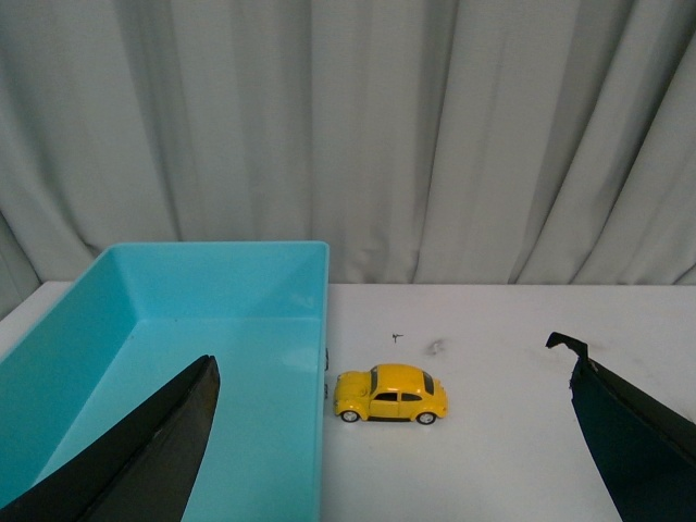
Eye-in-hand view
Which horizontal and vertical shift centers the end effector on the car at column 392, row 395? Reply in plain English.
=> Shift it 31 millimeters right and 219 millimeters down.
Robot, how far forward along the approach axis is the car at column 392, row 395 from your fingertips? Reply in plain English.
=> Something like 197 millimeters.
